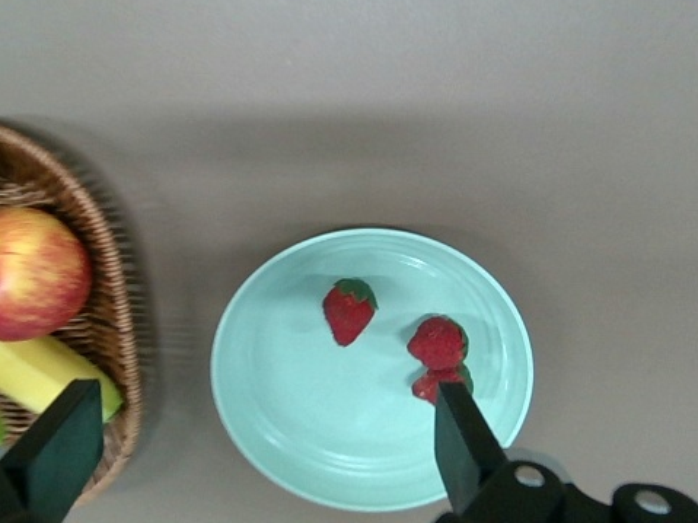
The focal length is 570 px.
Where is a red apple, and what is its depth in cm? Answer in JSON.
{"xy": [15, 276], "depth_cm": 29.4}
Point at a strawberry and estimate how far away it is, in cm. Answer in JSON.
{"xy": [349, 305], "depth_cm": 32.9}
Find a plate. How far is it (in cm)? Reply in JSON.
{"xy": [325, 417], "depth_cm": 38.3}
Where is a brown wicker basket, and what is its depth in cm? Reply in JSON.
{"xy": [28, 174], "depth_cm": 33.9}
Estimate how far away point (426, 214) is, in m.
0.345
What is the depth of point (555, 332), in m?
0.357
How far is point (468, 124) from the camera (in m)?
0.329
